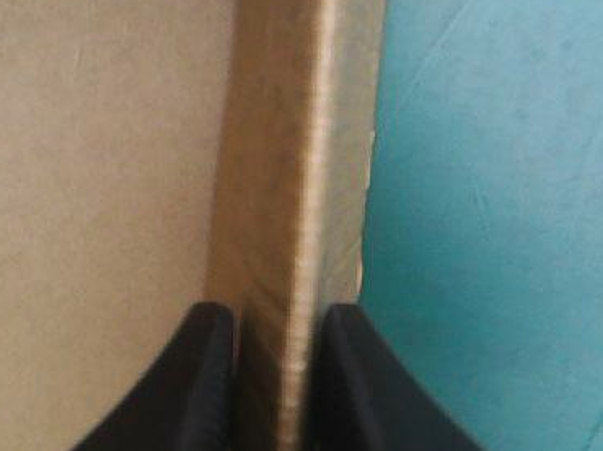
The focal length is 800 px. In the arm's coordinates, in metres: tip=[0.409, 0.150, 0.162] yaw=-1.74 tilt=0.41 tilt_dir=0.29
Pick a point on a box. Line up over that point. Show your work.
Box: at (64, 35)
Going straight down, the gripper lands at: (276, 362)
Offset right in the image ≈ -0.063 m
Offset up in the image ≈ 0.059 m
Image right, in the arm's axes = (cos(yaw), sin(yaw)) = (cos(-1.74), sin(-1.74)) = (-0.168, -0.986)
Image up, in the arm's axes = (-sin(yaw), cos(yaw)) = (0.986, -0.168)
Move = offset right × image right + offset up × image up = -0.063 × (-0.168, -0.986) + 0.059 × (0.986, -0.168) = (0.069, 0.052) m
New position = tip + move = (0.409, 0.150) + (0.069, 0.052) = (0.478, 0.202) m
Length of the move = √(0.069² + 0.052²) = 0.086 m
Lined up before the move (within 0.02 m)? 0.086 ≥ 0.02, so no
